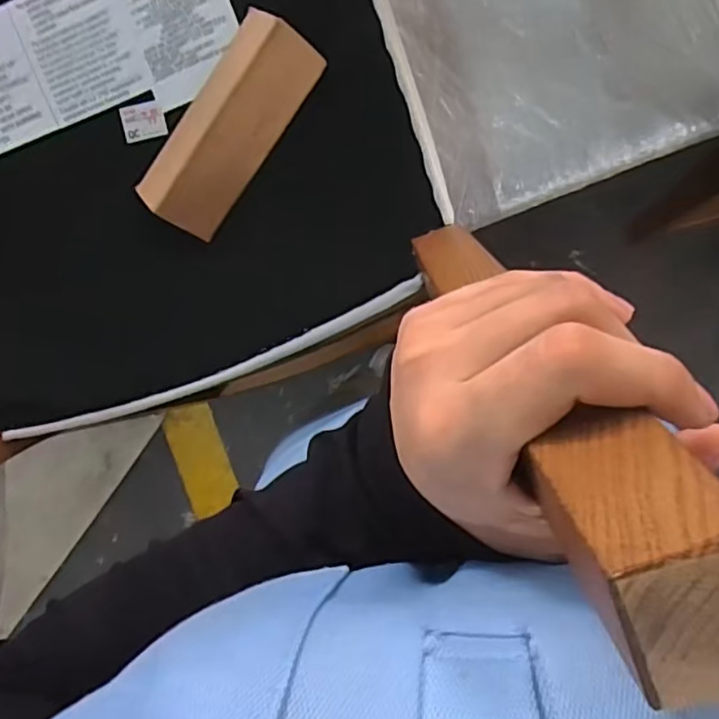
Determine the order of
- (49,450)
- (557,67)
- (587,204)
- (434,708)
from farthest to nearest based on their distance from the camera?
1. (49,450)
2. (587,204)
3. (557,67)
4. (434,708)

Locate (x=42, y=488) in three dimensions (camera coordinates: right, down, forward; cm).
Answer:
(-72.3, 29.5, 141.0)

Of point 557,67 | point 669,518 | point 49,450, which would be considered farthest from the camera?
point 49,450

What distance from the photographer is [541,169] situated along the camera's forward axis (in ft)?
1.812

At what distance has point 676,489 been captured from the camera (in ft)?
0.400

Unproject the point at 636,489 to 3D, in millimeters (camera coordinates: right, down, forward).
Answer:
(57, 27, 126)

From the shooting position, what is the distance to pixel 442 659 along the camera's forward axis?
149 mm

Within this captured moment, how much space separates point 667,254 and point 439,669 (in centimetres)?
126.8

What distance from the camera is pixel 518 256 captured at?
1316mm

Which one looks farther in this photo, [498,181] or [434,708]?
[498,181]

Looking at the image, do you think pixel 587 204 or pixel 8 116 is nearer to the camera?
pixel 8 116

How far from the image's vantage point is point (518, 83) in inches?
21.05

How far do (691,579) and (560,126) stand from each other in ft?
1.676

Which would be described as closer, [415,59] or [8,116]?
[8,116]

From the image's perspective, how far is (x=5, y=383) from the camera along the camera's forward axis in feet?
1.774

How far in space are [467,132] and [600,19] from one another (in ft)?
0.477

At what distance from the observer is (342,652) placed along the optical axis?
152 millimetres

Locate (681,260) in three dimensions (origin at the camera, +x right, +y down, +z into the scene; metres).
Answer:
(0.640, -0.198, 1.224)

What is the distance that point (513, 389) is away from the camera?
0.152m

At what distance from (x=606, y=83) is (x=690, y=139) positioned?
0.307 feet

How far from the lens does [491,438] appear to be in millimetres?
158

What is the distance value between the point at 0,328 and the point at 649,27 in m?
0.614

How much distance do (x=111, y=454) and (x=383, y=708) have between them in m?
1.396
